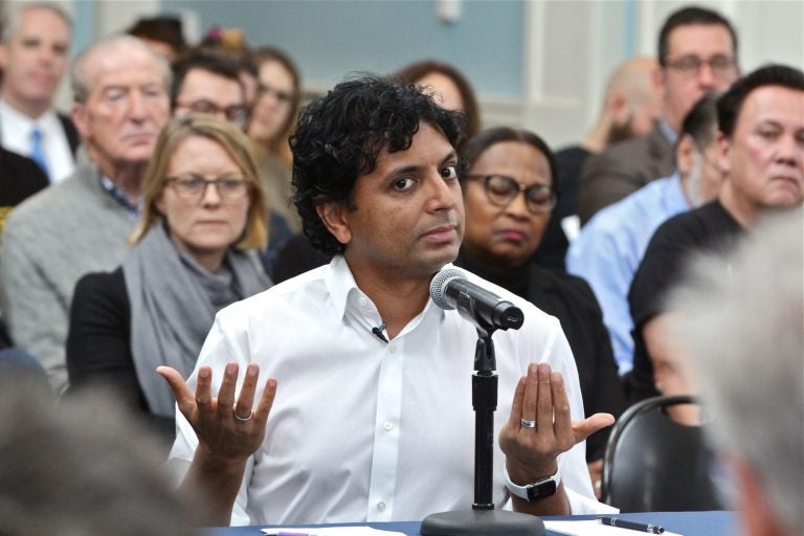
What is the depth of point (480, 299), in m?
4.934
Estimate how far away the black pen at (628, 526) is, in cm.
515.6
